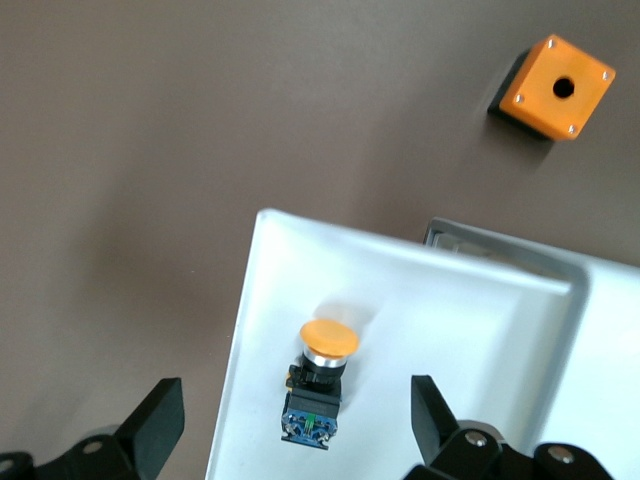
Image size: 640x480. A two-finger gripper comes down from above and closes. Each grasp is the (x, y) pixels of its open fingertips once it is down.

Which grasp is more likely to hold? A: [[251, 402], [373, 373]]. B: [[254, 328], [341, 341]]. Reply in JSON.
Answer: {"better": "A", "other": "finger_hits_object"}

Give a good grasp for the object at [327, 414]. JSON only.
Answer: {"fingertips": [[272, 367], [356, 384]]}

